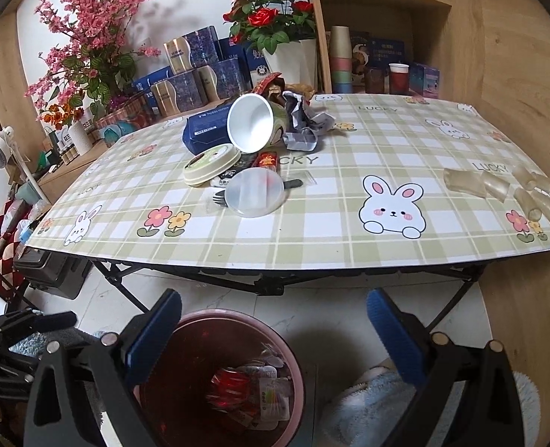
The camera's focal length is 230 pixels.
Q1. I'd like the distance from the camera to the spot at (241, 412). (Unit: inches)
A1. 15.2 inches

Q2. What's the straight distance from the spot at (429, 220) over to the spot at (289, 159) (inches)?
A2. 7.9 inches

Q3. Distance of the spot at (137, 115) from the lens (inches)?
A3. 29.5 inches

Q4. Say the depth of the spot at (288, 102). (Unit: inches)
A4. 11.9 inches

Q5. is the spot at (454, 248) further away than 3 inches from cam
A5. yes

